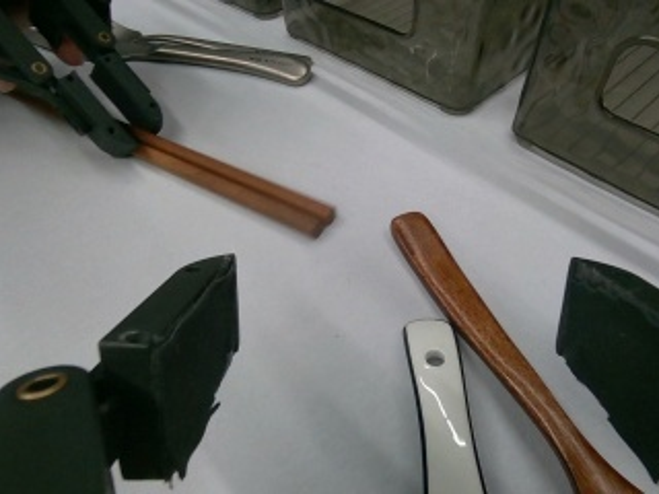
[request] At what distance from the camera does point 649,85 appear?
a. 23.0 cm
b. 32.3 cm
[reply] a
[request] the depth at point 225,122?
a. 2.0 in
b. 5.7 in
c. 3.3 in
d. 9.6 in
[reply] d
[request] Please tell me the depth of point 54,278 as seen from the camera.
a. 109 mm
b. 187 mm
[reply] b
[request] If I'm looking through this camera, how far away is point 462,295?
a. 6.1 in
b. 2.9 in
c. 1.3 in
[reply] a
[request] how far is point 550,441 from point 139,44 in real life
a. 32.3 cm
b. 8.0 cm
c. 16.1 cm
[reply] a
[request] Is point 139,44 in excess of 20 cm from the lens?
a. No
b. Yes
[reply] b
